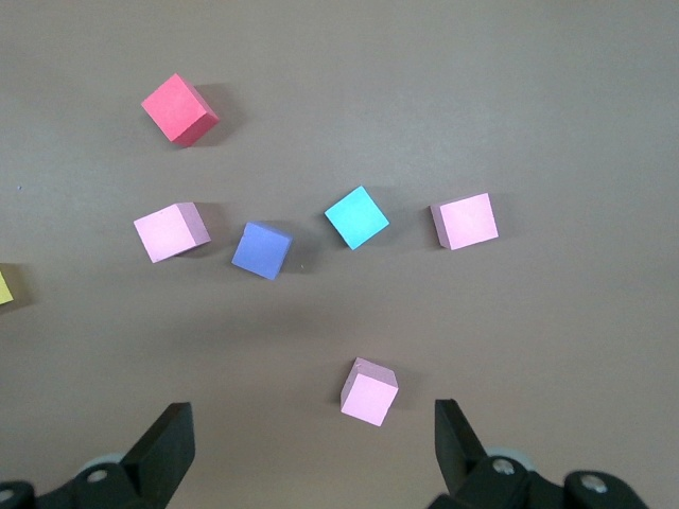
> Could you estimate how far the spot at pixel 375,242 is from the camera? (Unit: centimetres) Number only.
58.4
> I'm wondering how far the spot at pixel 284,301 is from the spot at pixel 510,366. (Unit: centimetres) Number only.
34.8
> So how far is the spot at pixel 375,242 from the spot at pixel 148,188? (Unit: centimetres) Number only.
33.0
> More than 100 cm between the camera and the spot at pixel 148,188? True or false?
False.
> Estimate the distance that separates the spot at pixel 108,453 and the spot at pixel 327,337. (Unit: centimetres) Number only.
39.2
